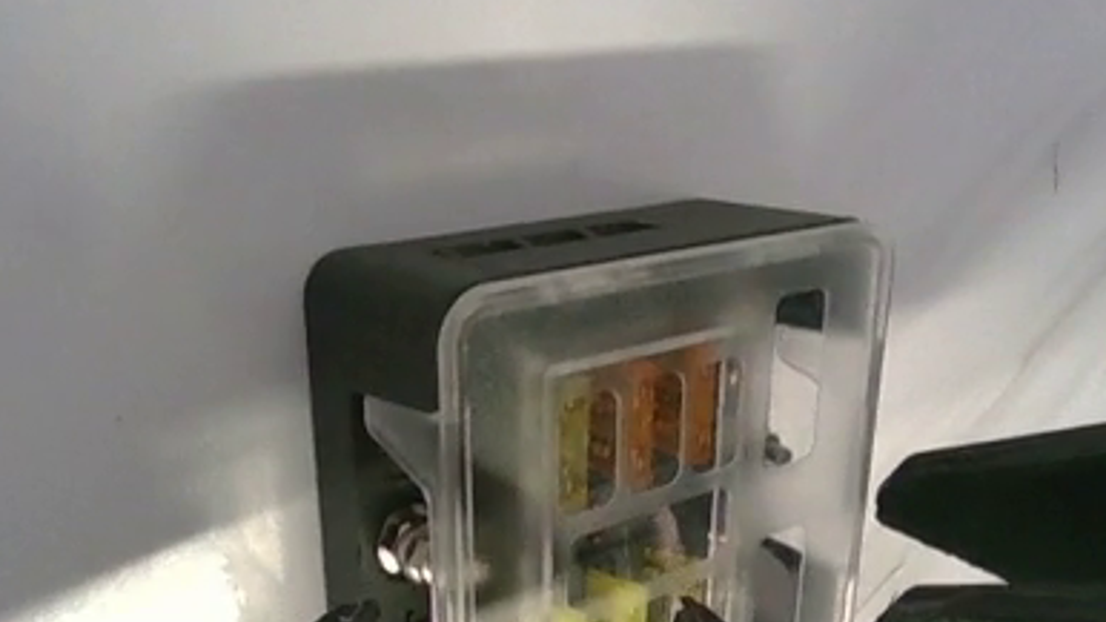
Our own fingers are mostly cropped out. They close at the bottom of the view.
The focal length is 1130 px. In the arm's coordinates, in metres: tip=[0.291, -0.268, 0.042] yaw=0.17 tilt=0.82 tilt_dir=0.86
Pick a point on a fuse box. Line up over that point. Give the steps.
Fuse box: pixel (594, 523)
Going straight down, the gripper lands at: (477, 614)
Gap right in the image ≈ 0.022 m
Gap up in the image ≈ 0.006 m
Image right, in the arm's axes = (cos(yaw), sin(yaw)) = (cos(0.17), sin(0.17)) = (0.986, 0.169)
Image up, in the arm's axes = (-sin(yaw), cos(yaw)) = (-0.169, 0.986)
Move = gap right × image right + gap up × image up = 0.022 × (0.986, 0.169) + 0.006 × (-0.169, 0.986) = (0.021, 0.010) m
Target = tip + move = (0.291, -0.268) + (0.021, 0.010) = (0.312, -0.258) m
Length of the move = √(0.021² + 0.010²) = 0.023 m
Lined up to begin with (within 0.02 m)? 0.023 ≥ 0.02, so no
